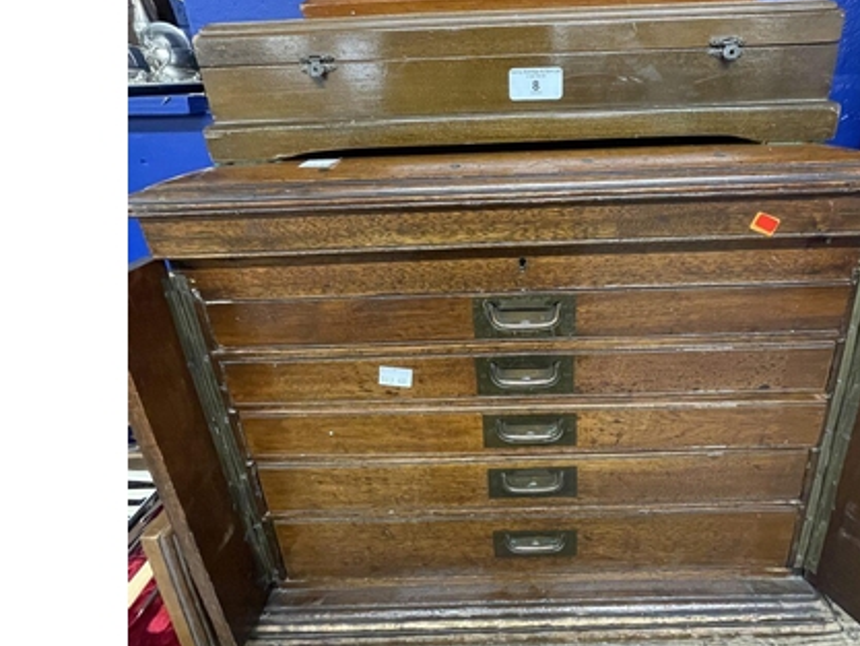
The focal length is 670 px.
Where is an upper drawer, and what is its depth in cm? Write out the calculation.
Position in the image: (531, 316)
Opposite edges: (215, 323), (846, 304)
Size in the image = √((846 - 215)² + (323 - 304)²) = 631 px
Actual size ≈ 38.3 cm
Distance from the camera = focal length × actual size / size in the image = 670 × 38.3 / 631 = 40.7 cm
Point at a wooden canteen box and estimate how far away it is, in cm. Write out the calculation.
Position in the image: (524, 79)
Opposite edges: (209, 91), (834, 67)
Size in the image = √((834 - 209)² + (91 - 67)²) = 625 px
Actual size ≈ 39.3 cm
Distance from the camera = focal length × actual size / size in the image = 670 × 39.3 / 625 = 42.1 cm
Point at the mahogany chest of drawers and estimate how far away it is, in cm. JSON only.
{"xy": [520, 386], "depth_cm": 42.5}
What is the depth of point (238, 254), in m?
0.387
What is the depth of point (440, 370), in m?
0.424
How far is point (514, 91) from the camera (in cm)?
42.6
